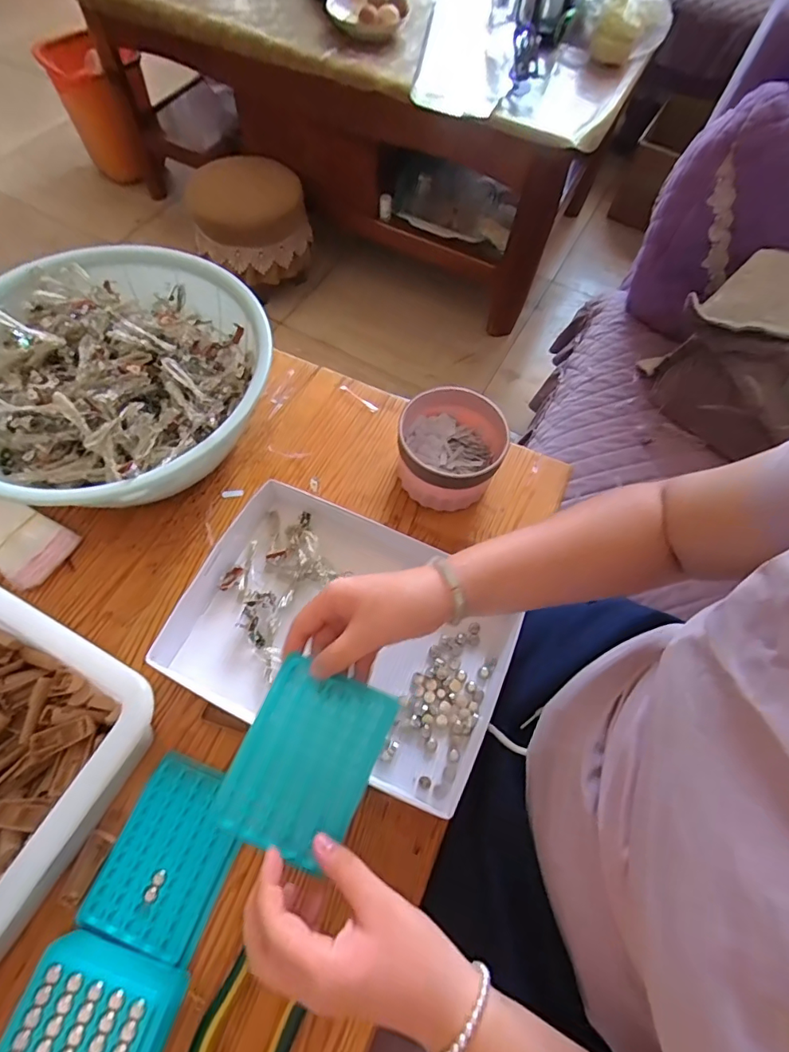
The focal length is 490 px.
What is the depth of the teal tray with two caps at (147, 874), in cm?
39.8
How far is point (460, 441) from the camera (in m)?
0.501
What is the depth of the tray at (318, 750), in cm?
35.7
